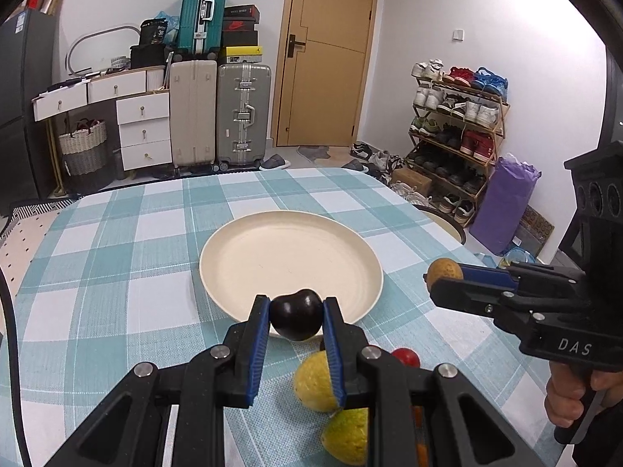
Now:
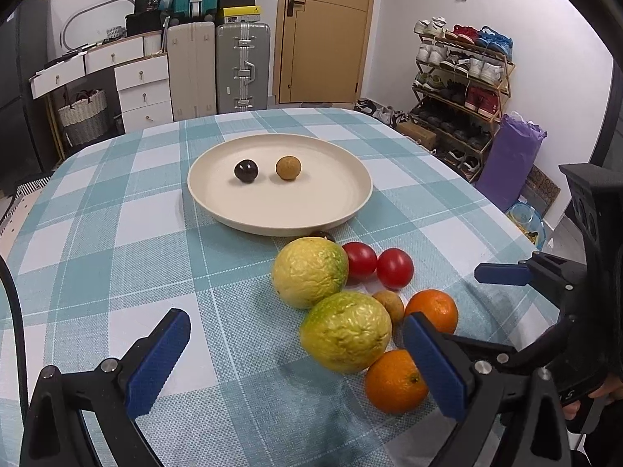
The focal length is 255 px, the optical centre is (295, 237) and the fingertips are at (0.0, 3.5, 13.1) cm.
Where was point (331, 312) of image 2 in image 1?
[352, 427]
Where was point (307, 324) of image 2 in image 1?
[330, 433]
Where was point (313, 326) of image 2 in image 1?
[337, 436]
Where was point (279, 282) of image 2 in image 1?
[303, 395]
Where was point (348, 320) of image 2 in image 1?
[366, 433]
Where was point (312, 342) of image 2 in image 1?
[336, 448]
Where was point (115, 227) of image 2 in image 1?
[125, 309]
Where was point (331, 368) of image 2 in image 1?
[350, 464]
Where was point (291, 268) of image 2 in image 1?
[314, 385]
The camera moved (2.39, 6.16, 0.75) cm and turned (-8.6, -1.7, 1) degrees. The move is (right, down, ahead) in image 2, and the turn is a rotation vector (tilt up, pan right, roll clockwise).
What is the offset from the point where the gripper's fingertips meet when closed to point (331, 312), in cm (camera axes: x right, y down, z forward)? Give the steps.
In image 1: (352, 427)
Lens distortion: too large to triangulate
Depth ≈ 14.2 cm
Right of the camera ≈ 2.1 cm
Down from the camera ≈ 4.4 cm
From the fingertips = (right, down, depth) - fingertips = (2.1, 4.4, 14.2) - (0.0, 3.5, 13.1) = (2.1, 0.9, 1.1) cm
Between the fingers? maybe
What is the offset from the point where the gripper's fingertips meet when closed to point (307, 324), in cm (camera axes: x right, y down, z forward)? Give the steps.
In image 1: (330, 433)
Lens distortion: too large to triangulate
Depth ≈ 14.8 cm
Right of the camera ≈ 0.7 cm
Down from the camera ≈ 5.3 cm
From the fingertips = (right, down, depth) - fingertips = (0.7, 5.3, 14.8) - (0.0, 3.5, 13.1) = (0.7, 1.8, 1.7) cm
Between the fingers? no
